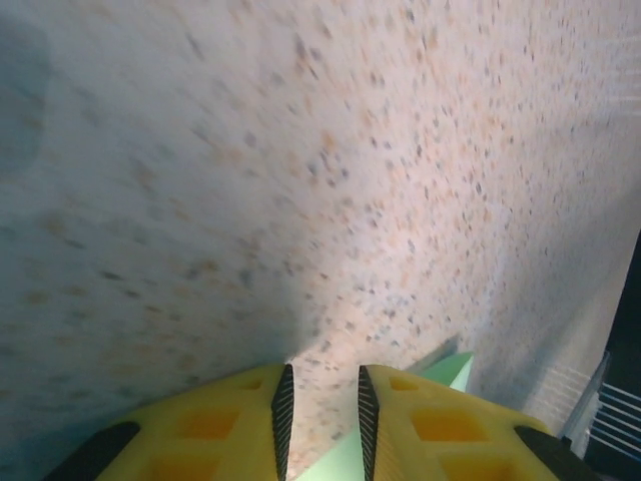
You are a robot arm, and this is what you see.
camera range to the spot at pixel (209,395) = 0.073 metres
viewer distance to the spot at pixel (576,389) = 0.462 metres
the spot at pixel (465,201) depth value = 0.139 metres
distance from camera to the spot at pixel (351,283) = 0.105 metres
